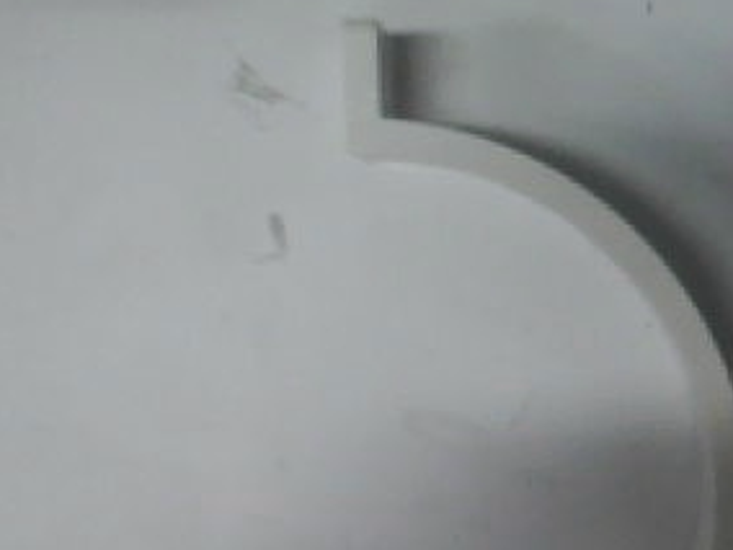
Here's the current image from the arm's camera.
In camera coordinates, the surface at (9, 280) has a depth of 0.228 meters.
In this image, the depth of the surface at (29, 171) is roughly 0.227 meters.
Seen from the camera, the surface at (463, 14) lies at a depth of 0.217 meters.
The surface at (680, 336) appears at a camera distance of 0.211 meters.
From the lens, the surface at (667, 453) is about 0.213 meters away.
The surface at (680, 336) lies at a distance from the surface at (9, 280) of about 0.115 meters.
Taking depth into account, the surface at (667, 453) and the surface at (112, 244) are 0.102 meters apart.
